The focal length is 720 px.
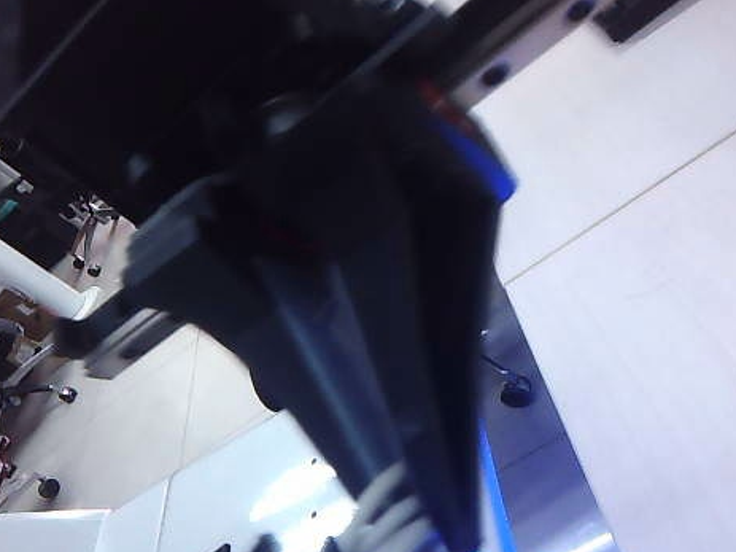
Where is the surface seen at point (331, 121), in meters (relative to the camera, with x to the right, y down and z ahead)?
(-0.006, -0.027, 0.128)

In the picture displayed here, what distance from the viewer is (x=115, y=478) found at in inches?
86.73

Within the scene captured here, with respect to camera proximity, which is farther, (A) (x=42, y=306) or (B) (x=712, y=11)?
(A) (x=42, y=306)

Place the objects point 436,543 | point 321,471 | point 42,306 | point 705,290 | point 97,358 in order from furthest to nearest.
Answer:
1. point 42,306
2. point 321,471
3. point 705,290
4. point 97,358
5. point 436,543

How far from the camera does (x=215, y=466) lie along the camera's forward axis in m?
0.684

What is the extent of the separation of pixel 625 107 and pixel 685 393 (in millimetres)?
297

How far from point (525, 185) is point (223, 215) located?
21.21 inches

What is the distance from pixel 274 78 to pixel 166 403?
89.94 inches

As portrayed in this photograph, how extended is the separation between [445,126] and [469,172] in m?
0.015

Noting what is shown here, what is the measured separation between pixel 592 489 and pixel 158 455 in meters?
1.886

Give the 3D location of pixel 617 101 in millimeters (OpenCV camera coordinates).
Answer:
(221, -155, 637)

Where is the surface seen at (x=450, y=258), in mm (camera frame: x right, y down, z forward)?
(17, -4, 152)

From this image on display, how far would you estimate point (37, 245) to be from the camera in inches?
139.99

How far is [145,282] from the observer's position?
0.147 meters

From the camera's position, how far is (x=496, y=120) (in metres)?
0.750

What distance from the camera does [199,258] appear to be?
140 millimetres

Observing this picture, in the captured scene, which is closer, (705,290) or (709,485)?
(709,485)

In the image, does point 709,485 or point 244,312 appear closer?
point 244,312

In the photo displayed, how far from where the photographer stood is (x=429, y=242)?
155 mm

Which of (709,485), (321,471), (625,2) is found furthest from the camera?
(625,2)

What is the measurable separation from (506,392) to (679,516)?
1.122m

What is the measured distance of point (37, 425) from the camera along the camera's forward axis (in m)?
2.892

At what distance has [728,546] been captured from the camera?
1.180 ft
